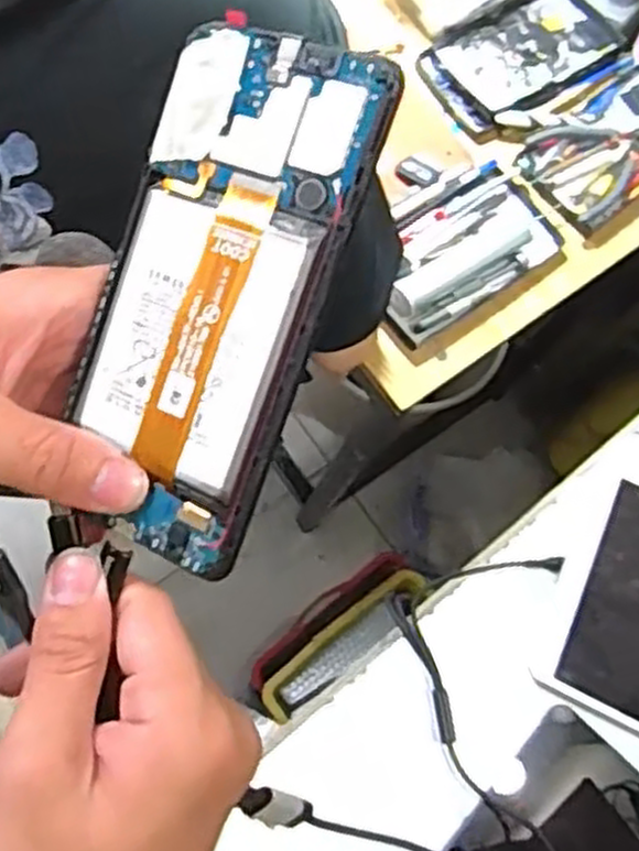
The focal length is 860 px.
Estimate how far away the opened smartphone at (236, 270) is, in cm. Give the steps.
Edge pixels: (303, 38), (134, 541)
True size across the line of sight ≈ 16.1 cm
Apparent size = √((303 - 134)² + (541 - 38)²) = 531 px
Depth = focal length · true size / apparent size = 860 · 16.1 / 531 = 26.1 cm
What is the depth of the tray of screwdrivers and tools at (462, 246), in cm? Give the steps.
Edge pixels: (386, 312), (533, 207)
True size across the line of sight ≈ 16.9 cm
Apparent size = √((533 - 386)² + (312 - 207)²) = 181 px
Depth = focal length · true size / apparent size = 860 · 16.9 / 181 = 80.3 cm
